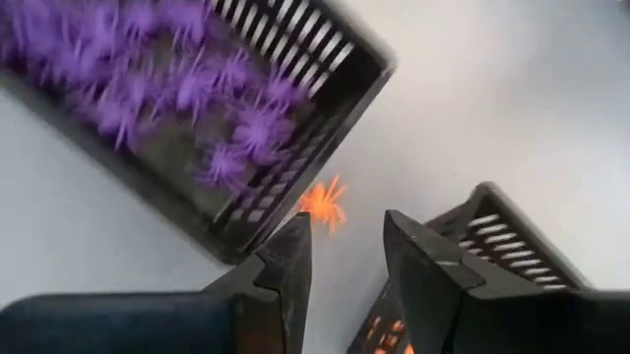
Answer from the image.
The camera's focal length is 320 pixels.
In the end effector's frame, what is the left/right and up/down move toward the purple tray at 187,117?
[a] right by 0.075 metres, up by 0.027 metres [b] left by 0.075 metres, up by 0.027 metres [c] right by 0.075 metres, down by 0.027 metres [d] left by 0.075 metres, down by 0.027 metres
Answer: [b]
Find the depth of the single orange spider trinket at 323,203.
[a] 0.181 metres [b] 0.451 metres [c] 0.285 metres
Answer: [a]
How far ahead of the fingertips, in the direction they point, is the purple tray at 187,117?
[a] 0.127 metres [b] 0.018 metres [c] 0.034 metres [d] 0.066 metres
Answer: [d]
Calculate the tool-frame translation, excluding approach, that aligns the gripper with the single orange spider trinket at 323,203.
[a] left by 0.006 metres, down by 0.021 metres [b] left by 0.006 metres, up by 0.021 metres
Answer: [a]
